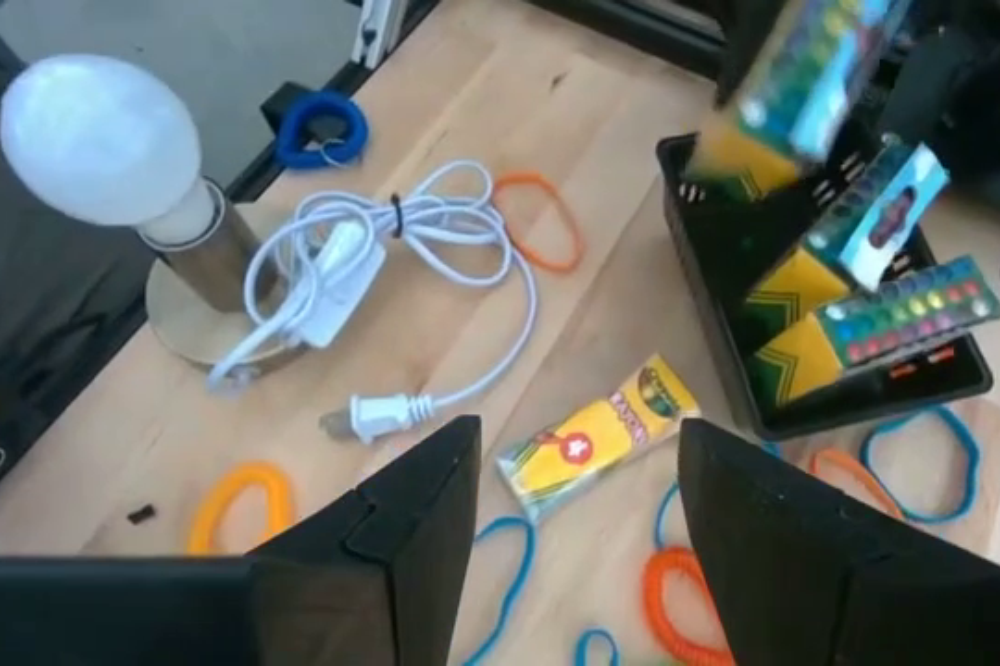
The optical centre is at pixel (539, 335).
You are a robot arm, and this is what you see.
Input: What are the components, in inches, of the vector that starts at the fingertips and ends at the white bulb lamp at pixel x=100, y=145? Use camera axes x right, y down, z forward.
Output: [-6.1, -3.2, 3.5]
